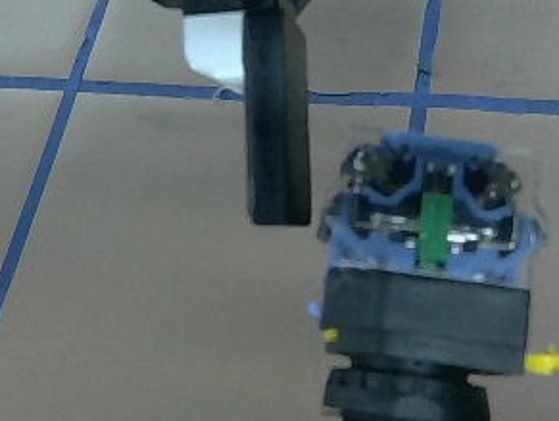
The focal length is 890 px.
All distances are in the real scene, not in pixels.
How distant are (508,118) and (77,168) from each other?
0.272 m

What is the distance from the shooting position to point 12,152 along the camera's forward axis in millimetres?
594

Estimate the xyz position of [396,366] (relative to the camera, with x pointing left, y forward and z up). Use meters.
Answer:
(-0.018, 0.138, -0.024)

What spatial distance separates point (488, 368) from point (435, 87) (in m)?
0.425

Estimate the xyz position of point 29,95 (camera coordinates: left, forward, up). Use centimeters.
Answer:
(17.1, 61.3, 7.9)

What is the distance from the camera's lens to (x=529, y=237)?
136 millimetres

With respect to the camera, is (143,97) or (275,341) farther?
(143,97)

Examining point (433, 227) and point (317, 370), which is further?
point (317, 370)

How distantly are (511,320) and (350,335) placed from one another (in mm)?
25

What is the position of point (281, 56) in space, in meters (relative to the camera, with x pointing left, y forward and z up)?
(0.000, 0.150, 0.026)

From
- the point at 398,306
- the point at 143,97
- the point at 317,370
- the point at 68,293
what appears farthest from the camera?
the point at 143,97

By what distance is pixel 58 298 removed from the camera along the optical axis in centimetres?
53.7

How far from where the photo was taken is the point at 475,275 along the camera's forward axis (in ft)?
0.443

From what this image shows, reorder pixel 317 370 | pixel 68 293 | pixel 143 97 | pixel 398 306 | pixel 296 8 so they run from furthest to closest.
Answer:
pixel 143 97 → pixel 68 293 → pixel 317 370 → pixel 296 8 → pixel 398 306

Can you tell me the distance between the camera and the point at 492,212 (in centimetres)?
13.8

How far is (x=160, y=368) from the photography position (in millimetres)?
502

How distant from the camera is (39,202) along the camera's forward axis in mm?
573

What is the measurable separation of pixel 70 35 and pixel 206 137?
0.144 meters

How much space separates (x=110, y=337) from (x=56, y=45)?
226 millimetres

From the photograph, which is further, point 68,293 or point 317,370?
point 68,293

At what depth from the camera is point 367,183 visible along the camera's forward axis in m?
0.145

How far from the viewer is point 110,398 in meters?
0.501

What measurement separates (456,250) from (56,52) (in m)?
0.534
